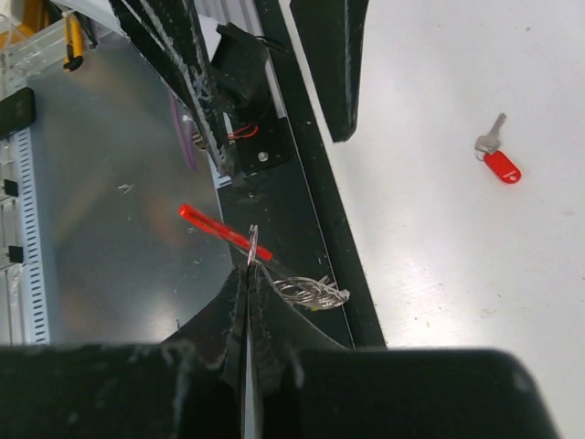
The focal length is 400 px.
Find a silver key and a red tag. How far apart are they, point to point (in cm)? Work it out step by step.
Silver key: pixel (486, 144), depth ~ 46.4 cm
Red tag: pixel (505, 169), depth ~ 44.8 cm
Difference in the image plane ~ 3.5 cm
Depth difference = 46.4 - 44.8 = 1.6 cm
Distance = sqrt(difference in the image plane**2 + depth difference**2) = sqrt(3.5**2 + 1.6**2) = 3.8 cm
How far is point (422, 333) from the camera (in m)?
0.452
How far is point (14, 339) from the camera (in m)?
0.650
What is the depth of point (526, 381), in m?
0.032
